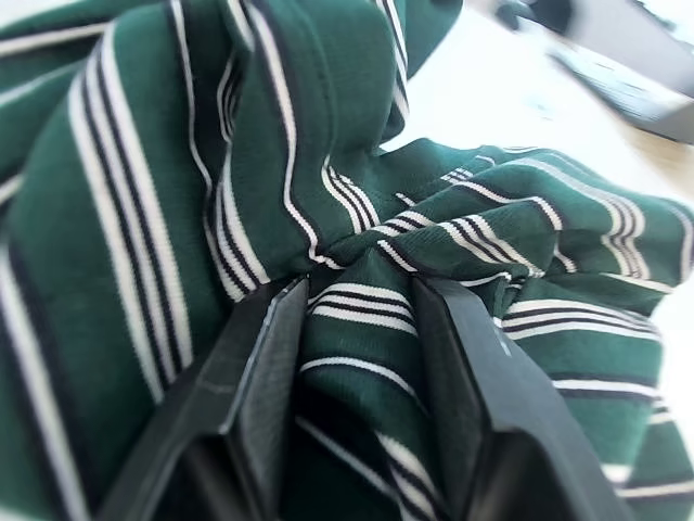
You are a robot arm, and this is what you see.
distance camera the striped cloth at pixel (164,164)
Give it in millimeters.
69 mm

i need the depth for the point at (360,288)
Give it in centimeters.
8.8 cm

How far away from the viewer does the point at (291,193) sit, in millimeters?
84 mm

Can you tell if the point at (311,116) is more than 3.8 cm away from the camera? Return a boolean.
true

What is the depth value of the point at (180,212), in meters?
0.072 m

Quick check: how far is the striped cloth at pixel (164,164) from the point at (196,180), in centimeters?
0.7 cm

